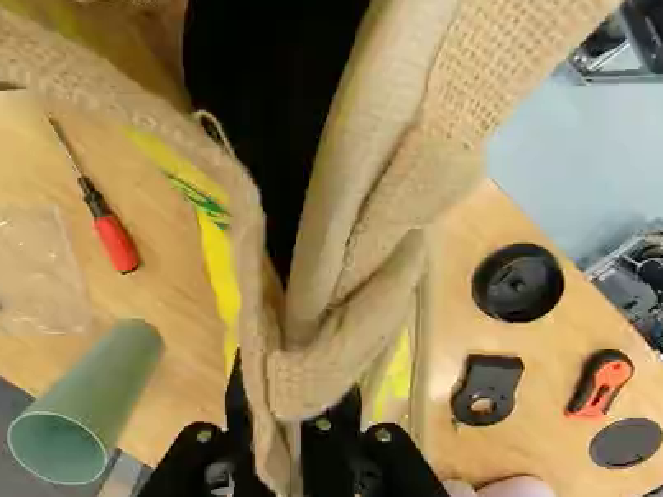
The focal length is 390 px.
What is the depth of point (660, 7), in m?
0.62
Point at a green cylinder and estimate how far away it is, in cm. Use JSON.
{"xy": [86, 400], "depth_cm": 35.6}
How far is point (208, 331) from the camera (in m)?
0.49
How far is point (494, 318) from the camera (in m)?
0.45
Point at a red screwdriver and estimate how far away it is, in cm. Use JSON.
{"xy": [117, 241], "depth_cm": 43.0}
